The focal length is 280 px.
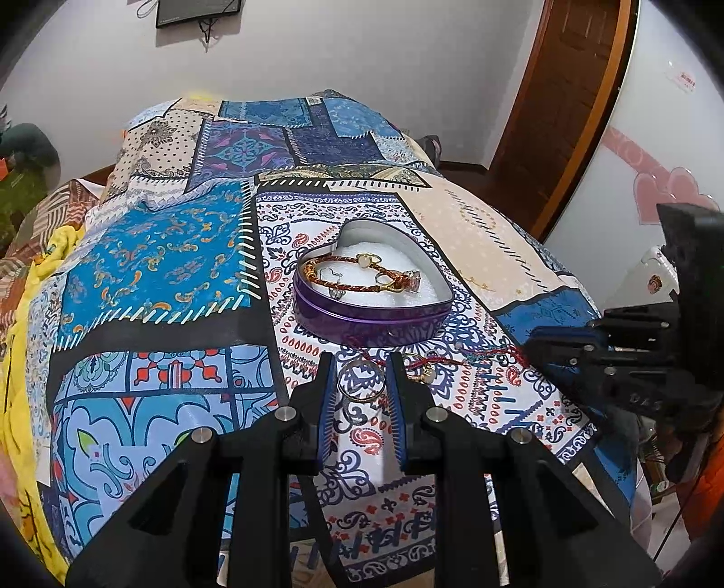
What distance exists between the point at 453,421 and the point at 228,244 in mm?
218

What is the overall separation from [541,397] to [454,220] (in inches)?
9.39

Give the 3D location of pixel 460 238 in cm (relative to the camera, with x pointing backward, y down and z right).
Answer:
(-29.7, -6.0, 11.0)

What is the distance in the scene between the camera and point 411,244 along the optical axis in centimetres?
20.9

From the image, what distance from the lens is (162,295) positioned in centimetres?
17.2

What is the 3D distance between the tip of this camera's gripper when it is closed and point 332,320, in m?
0.035

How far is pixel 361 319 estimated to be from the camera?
0.155m

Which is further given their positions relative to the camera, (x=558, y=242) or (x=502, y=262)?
(x=558, y=242)

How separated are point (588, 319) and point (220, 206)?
448mm

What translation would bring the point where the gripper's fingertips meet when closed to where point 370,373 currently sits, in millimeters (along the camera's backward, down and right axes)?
(-28, 13, 5)

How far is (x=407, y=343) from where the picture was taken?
6.94 inches

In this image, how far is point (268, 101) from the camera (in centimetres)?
68.0

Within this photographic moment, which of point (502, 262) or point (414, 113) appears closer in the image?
point (502, 262)

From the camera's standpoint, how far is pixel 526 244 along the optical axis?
32.4cm

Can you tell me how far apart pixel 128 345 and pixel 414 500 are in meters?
0.190

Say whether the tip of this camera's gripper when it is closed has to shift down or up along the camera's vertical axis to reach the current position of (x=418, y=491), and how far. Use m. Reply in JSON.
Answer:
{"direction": "down", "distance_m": 0.066}

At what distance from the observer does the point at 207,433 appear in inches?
2.53

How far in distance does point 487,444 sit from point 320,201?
272mm

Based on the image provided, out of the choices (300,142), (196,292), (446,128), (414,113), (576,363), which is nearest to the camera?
(576,363)

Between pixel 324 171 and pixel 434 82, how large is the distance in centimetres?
160.4

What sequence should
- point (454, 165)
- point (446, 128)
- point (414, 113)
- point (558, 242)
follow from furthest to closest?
point (454, 165)
point (446, 128)
point (414, 113)
point (558, 242)

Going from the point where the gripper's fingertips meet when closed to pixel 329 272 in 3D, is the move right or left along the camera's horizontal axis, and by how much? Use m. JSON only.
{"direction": "left", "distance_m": 0.022}

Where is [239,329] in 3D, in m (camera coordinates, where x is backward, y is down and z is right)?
(-0.167, 0.025, -0.080)

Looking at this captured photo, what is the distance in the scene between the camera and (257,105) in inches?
25.43

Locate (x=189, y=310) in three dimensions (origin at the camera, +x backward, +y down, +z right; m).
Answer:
(-0.170, 0.013, -0.123)

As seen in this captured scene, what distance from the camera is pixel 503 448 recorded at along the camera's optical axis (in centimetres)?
6.5
